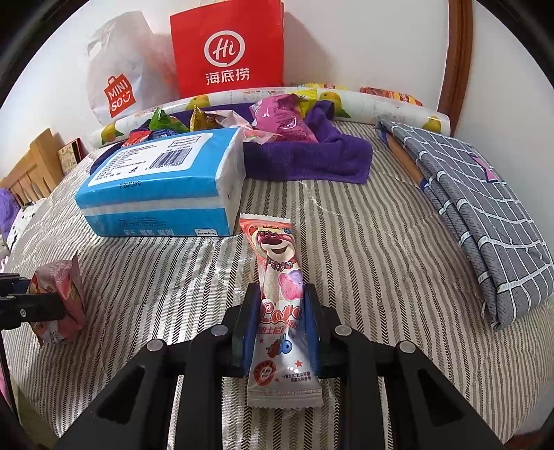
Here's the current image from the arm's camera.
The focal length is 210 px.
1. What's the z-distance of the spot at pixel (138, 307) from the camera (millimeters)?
117mm.
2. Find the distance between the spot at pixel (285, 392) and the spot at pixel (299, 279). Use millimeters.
60mm.
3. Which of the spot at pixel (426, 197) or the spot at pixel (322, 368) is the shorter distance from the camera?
The spot at pixel (322, 368).
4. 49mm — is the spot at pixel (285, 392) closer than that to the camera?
No.
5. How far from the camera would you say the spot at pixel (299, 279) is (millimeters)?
112mm.
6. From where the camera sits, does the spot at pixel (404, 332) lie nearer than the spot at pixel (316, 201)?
Yes.
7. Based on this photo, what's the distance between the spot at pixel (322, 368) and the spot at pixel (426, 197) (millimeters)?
223mm.
